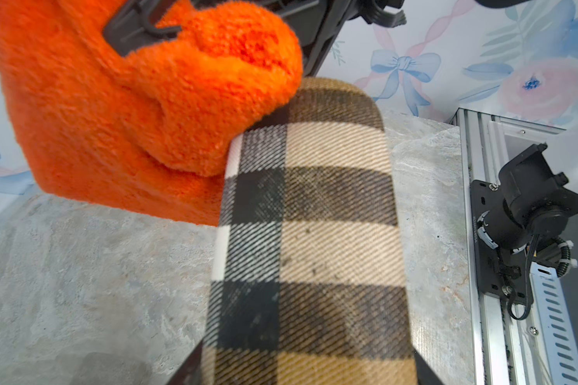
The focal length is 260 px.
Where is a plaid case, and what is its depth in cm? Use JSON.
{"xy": [306, 353], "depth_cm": 6.7}
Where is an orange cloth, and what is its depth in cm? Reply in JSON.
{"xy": [127, 127], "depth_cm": 9.1}
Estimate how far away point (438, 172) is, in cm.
50.0
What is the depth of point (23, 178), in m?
0.456
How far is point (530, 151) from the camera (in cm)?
32.2
